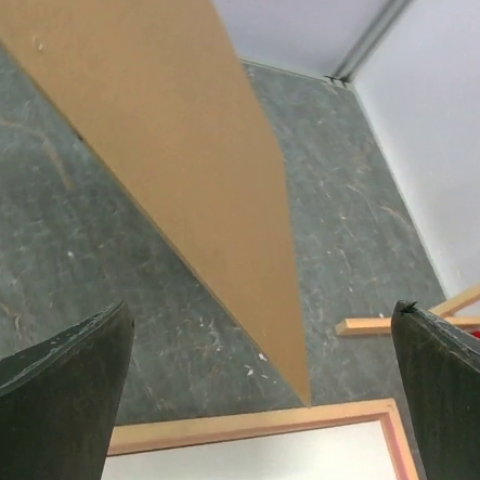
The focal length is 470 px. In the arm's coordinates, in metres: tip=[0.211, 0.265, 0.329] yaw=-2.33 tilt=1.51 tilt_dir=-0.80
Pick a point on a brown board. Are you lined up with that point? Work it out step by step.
Brown board: at (129, 60)
Where the gripper would land if lowered straight down: (78, 475)
Gap right in the image ≈ -0.058 m, after correcting for the viewing angle (in raw pixels, the point is right of the landing spot)
Gap up in the image ≈ 0.125 m
Image right, in the arm's axes = (cos(yaw), sin(yaw)) = (cos(-2.33), sin(-2.33)) = (-0.688, -0.725)
Image up, in the arm's axes = (-sin(yaw), cos(yaw)) = (0.725, -0.688)
Move = gap right · image right + gap up · image up = -0.058 · (-0.688, -0.725) + 0.125 · (0.725, -0.688) = (0.131, -0.044) m
Target = tip + move = (0.211, 0.265) + (0.131, -0.044) = (0.342, 0.221) m
Length of the move = √(0.131² + (-0.044)²) = 0.138 m
Lined up (within 0.02 m)? 0.138 ≥ 0.02, so no
